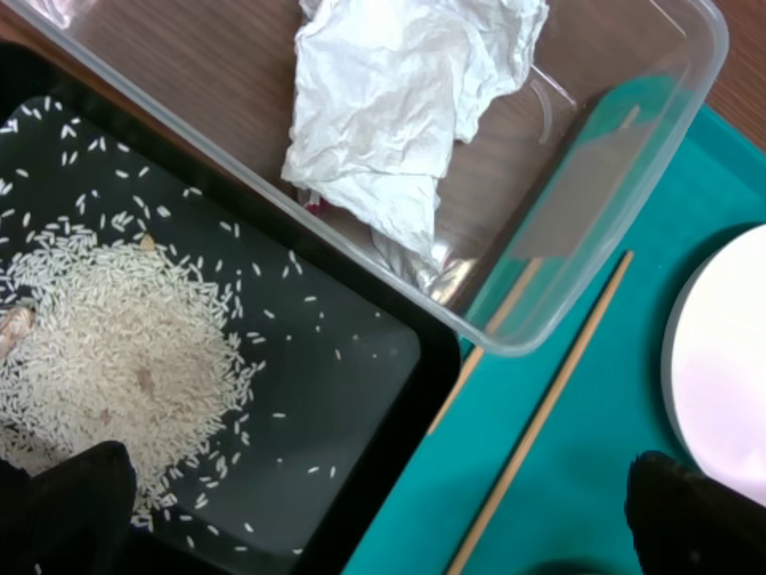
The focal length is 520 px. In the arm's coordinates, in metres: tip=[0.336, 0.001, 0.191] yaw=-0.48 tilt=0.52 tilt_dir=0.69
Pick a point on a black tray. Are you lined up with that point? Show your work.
Black tray: pixel (358, 406)
Going straight down, the gripper lands at: (306, 355)
Error right in the picture ≈ 0.029 m
Error up in the picture ≈ -0.029 m
Picture right, in the arm's axes = (cos(yaw), sin(yaw)) = (cos(-0.48), sin(-0.48)) = (0.887, -0.462)
Picture up, in the arm's axes = (-sin(yaw), cos(yaw)) = (0.462, 0.887)
Move = error right · picture right + error up · picture up = 0.029 · (0.887, -0.462) + (-0.029) · (0.462, 0.887) = (0.012, -0.039) m
Goal = tip + move = (0.336, 0.001) + (0.012, -0.039) = (0.348, -0.038) m
Length of the move = √(0.012² + (-0.039)²) = 0.041 m
Lined up (within 0.02 m)? 0.041 ≥ 0.02, so no
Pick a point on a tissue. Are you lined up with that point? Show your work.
Tissue: pixel (407, 63)
Going straight down, the gripper lands at: (306, 355)
Error right in the picture ≈ 0.042 m
Error up in the picture ≈ 0.146 m
Picture right, in the arm's axes = (cos(yaw), sin(yaw)) = (cos(-0.48), sin(-0.48)) = (0.887, -0.462)
Picture up, in the arm's axes = (-sin(yaw), cos(yaw)) = (0.462, 0.887)
Move = error right · picture right + error up · picture up = 0.042 · (0.887, -0.462) + 0.146 · (0.462, 0.887) = (0.105, 0.110) m
Goal = tip + move = (0.336, 0.001) + (0.105, 0.110) = (0.441, 0.111) m
Length of the move = √(0.105² + 0.110²) = 0.152 m
Lined up (within 0.02 m)? 0.152 ≥ 0.02, so no
